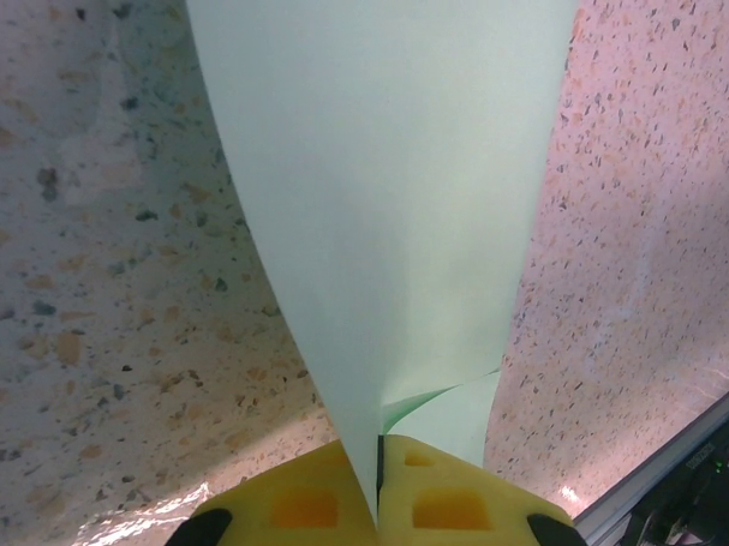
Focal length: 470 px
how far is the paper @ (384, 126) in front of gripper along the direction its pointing That'd be 0.027 m.
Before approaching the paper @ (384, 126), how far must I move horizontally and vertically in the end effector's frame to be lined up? Shift 0.001 m right and 0.059 m up.
